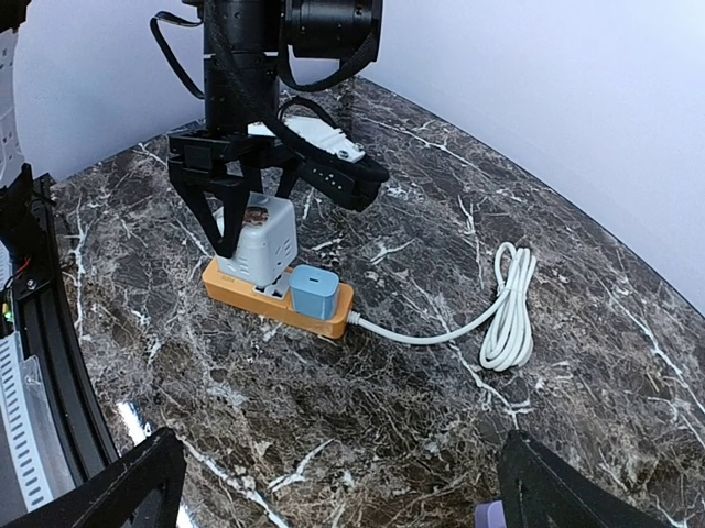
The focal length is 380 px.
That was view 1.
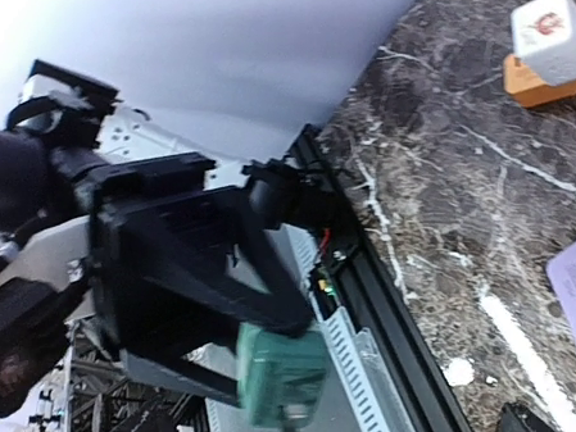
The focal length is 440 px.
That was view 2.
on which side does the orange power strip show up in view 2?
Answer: Right.
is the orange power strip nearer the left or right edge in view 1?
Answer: Left.
